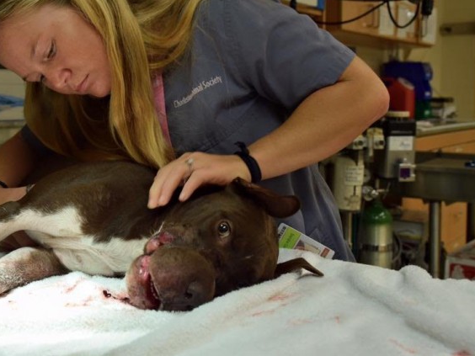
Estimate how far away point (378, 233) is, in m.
2.688
